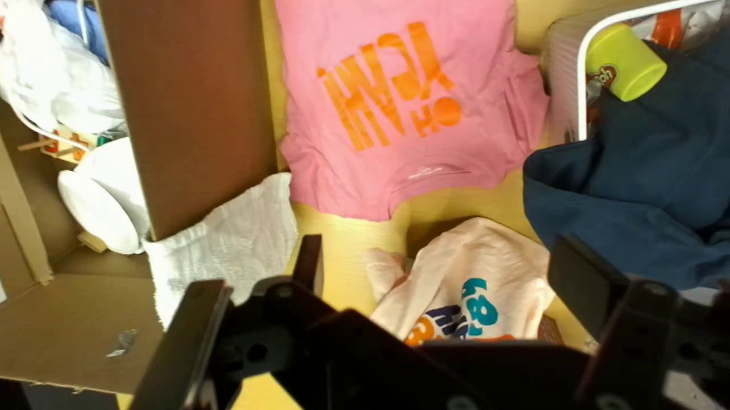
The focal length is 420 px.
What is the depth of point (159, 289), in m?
0.349
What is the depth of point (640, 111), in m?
0.337
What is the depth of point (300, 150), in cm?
56.3
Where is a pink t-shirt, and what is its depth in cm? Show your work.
Location: (419, 100)
Opposite edges: (287, 110), (545, 110)
Apparent size = 545 - 287 = 258 px
Real size: about 31.3 cm
Depth = focal length * real size / apparent size = 420 * 31.3 / 258 = 51.0 cm
